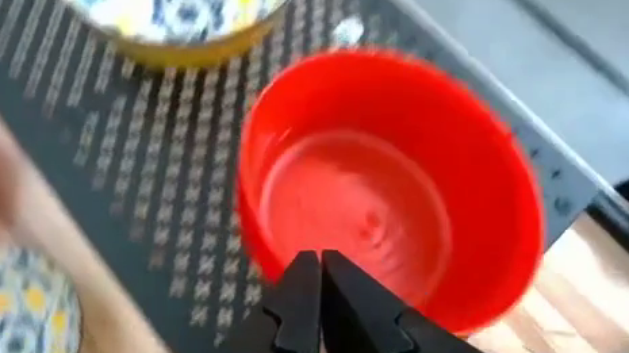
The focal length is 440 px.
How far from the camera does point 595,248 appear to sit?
0.414 m

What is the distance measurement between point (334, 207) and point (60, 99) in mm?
156

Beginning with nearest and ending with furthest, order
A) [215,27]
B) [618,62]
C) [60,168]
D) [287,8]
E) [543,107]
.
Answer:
[60,168] → [215,27] → [287,8] → [543,107] → [618,62]

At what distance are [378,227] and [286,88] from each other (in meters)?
0.074

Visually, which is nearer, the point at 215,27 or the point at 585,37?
the point at 215,27

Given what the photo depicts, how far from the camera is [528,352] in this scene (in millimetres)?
367

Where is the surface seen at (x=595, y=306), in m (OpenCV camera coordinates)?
(0.241, 0.112, 0.392)

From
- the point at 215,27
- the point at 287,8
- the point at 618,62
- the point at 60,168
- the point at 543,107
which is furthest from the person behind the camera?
the point at 618,62

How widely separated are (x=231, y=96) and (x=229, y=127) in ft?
0.065

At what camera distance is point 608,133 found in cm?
162.5

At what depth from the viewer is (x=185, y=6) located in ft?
0.820

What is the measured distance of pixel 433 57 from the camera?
10.90 inches

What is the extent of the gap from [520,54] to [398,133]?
170.6 centimetres

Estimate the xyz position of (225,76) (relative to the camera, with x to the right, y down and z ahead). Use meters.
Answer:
(-0.051, -0.057, 0.248)

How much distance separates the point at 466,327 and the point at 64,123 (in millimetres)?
210

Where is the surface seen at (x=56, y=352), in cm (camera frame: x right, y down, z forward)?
(-18.7, 12.7, 29.7)

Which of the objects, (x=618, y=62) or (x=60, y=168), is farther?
(x=618, y=62)

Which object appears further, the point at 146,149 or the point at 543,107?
the point at 543,107

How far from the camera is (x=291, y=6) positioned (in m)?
0.277

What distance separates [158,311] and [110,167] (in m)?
0.078

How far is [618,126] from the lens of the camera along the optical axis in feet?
5.405

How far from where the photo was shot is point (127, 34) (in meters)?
0.181

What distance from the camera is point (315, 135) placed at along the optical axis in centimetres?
21.0
